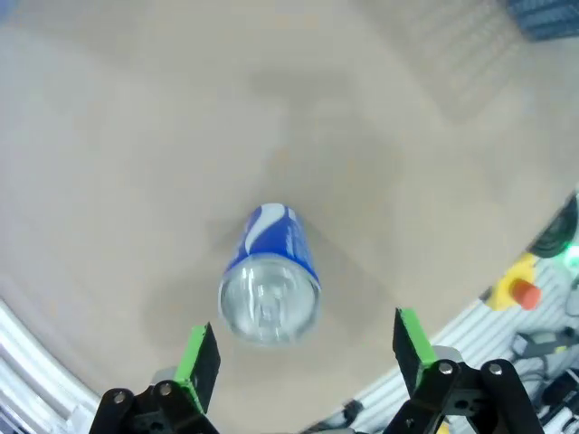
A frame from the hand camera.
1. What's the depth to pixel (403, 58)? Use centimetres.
About 24.1 cm
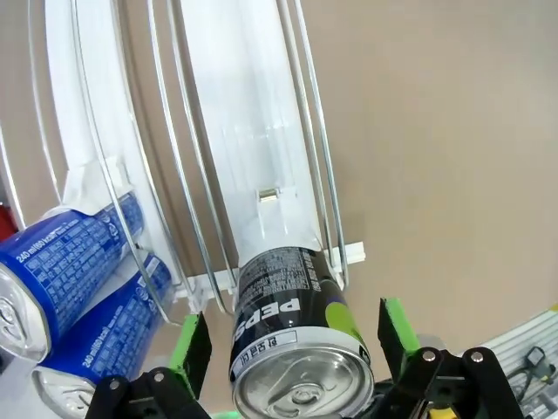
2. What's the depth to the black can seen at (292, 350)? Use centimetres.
About 10.0 cm
